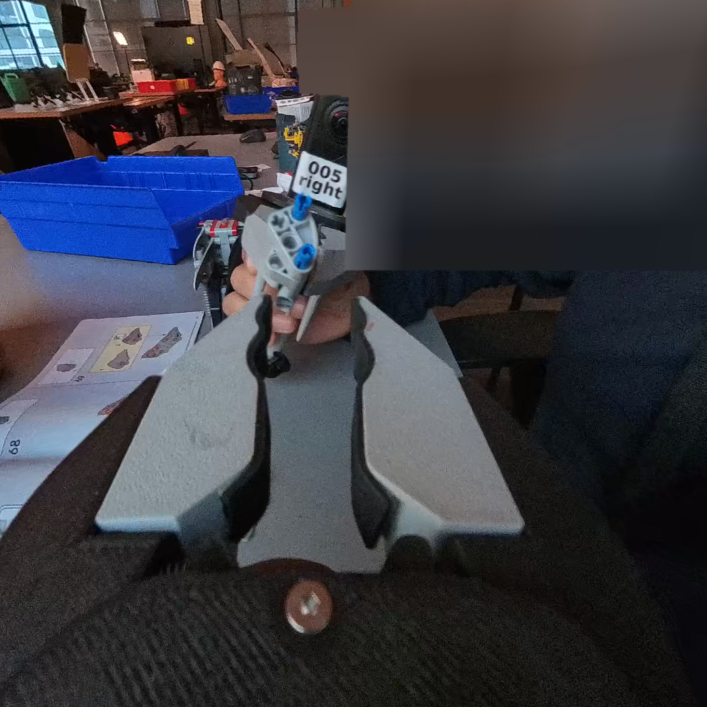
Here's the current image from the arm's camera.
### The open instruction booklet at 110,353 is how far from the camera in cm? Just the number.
33.4

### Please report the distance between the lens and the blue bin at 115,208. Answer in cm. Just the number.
44.6

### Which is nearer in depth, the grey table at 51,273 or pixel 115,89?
grey table at 51,273

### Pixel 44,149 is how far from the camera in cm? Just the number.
289.5

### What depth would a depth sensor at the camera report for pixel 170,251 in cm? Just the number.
47.5

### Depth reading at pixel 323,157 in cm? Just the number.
25.9

